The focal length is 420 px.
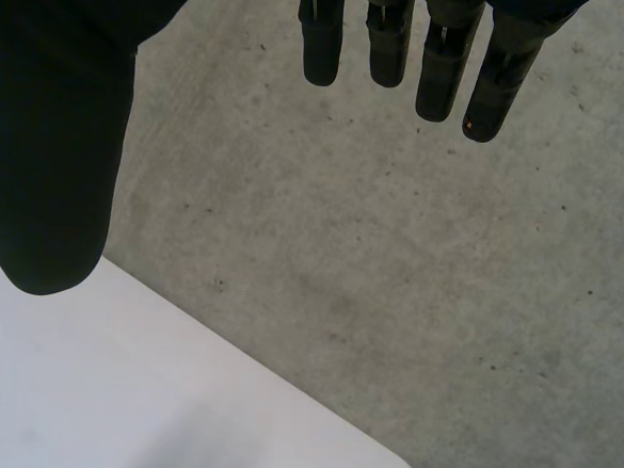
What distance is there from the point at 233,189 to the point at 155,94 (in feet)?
0.640

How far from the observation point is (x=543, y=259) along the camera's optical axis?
0.627 metres

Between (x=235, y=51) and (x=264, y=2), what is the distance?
3.26 inches

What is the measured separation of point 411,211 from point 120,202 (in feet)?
1.546

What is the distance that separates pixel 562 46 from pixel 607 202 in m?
0.230

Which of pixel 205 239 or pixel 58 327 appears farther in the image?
pixel 205 239

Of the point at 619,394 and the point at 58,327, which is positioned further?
the point at 619,394

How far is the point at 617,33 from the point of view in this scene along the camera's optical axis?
22.88 inches

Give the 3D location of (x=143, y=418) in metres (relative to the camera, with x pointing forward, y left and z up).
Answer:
(0.437, 0.178, -0.195)

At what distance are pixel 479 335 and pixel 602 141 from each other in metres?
0.331

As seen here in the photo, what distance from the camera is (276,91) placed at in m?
0.638

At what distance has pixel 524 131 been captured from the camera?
608 mm

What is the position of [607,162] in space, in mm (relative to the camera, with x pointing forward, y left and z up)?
(601, -421, 102)

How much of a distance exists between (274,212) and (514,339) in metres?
0.418

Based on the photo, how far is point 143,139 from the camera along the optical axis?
67.1cm

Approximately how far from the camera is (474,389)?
66.2 centimetres

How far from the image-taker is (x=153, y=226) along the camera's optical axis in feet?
2.256

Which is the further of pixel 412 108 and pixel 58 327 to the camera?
pixel 412 108

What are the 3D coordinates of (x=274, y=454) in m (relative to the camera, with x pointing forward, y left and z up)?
(0.505, 0.045, -0.268)

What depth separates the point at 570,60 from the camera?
59.1 centimetres

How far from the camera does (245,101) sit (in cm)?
64.5
